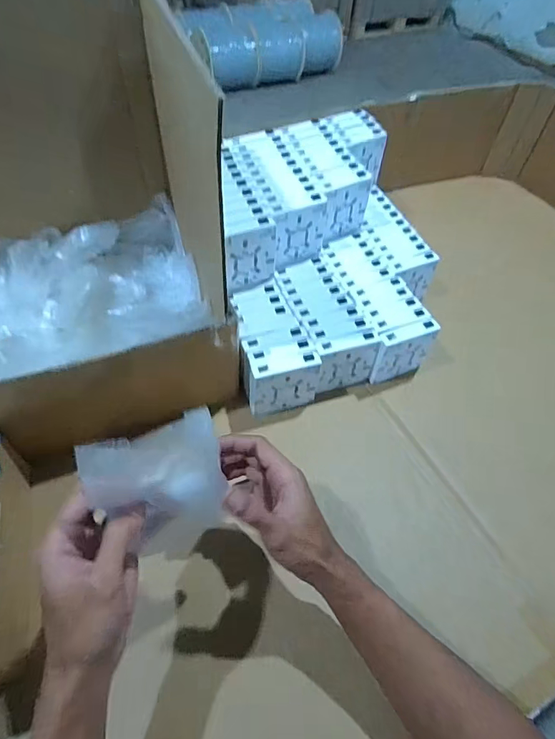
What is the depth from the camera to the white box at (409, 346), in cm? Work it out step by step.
Opposite edges: (430, 315), (370, 383)
Real span across the view ≈ 12.4 cm
Apparent span = √((430 - 370)² + (383 - 315)²) = 91 px
Focal length ≈ 430 px
Depth = focal length × real span / apparent span = 430 × 12.4 / 91 = 58.6 cm
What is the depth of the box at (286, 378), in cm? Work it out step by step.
Opposite edges: (243, 382), (321, 361)
Real span across the view ≈ 10.7 cm
Apparent span = √((321 - 243)² + (382 - 361)²) = 81 px
Depth = focal length × real span / apparent span = 430 × 10.7 / 81 = 56.8 cm
